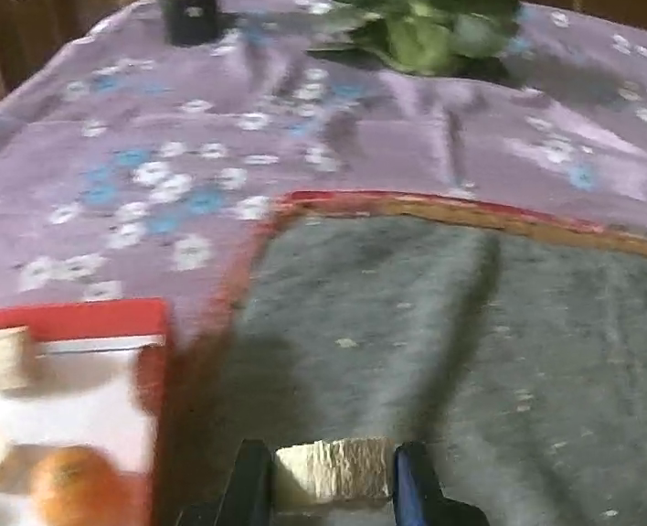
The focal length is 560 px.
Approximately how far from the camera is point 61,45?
136.5 centimetres

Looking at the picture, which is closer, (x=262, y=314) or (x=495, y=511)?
(x=495, y=511)

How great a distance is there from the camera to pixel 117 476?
0.571 feet

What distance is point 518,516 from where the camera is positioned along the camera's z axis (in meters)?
0.182

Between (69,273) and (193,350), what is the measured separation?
10.0 cm

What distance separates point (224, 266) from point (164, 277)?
3.1cm

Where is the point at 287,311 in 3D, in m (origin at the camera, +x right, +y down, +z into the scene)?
(-0.016, 0.022, 0.256)

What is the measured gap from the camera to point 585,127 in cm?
38.2

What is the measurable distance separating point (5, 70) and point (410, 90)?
1351 millimetres

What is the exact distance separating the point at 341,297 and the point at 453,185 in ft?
0.383

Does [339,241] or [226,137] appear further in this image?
[226,137]

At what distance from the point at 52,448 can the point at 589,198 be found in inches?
12.81

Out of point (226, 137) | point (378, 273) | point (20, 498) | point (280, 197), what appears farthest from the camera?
point (226, 137)

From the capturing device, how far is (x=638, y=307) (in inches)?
10.22

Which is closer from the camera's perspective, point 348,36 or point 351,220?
point 351,220

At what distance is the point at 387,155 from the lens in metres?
0.360

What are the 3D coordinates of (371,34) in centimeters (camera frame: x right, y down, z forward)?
(4.0, -19.5, 45.0)

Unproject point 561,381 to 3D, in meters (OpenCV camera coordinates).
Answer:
(0.105, 0.051, 0.229)

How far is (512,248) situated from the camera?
285 millimetres

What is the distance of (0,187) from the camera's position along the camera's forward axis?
1.153 feet

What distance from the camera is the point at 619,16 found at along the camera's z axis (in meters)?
1.162

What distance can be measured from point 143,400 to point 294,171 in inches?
7.12

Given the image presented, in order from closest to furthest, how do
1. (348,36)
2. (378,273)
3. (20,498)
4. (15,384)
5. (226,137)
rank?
(20,498) → (15,384) → (378,273) → (226,137) → (348,36)
